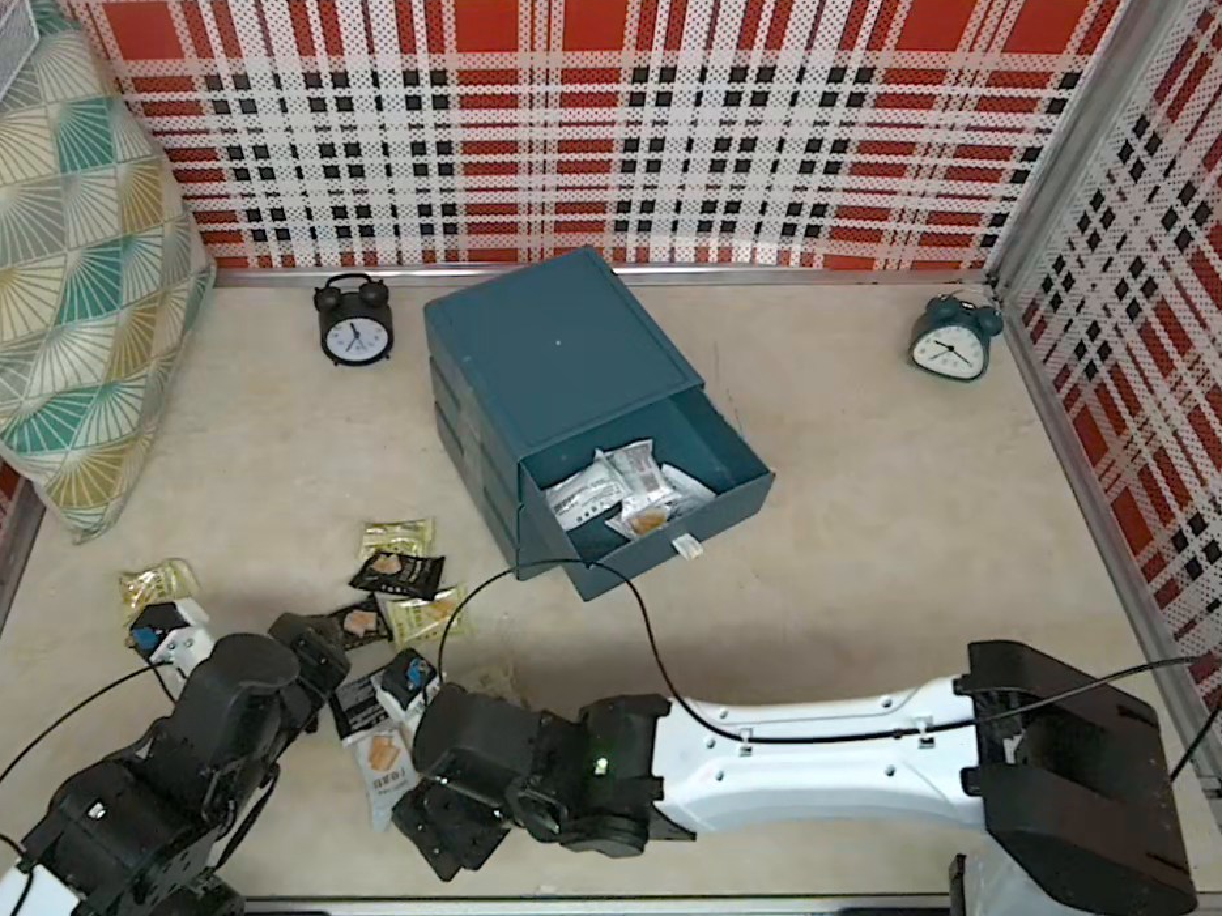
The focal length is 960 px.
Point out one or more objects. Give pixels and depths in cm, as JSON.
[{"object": "patterned pillow", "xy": [52, 316], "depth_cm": 87.3}, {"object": "black alarm clock", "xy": [358, 324], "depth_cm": 111.1}, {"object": "teal alarm clock", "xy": [953, 336], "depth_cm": 109.3}]
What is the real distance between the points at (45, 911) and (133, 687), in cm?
18.4
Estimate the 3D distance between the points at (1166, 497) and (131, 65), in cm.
119.0
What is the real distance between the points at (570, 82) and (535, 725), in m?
0.73
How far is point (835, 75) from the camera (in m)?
1.07
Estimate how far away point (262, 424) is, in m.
1.09
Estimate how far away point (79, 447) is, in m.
0.94
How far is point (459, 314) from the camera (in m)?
0.91
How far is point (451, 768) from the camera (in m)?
0.59
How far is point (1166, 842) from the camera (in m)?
0.45
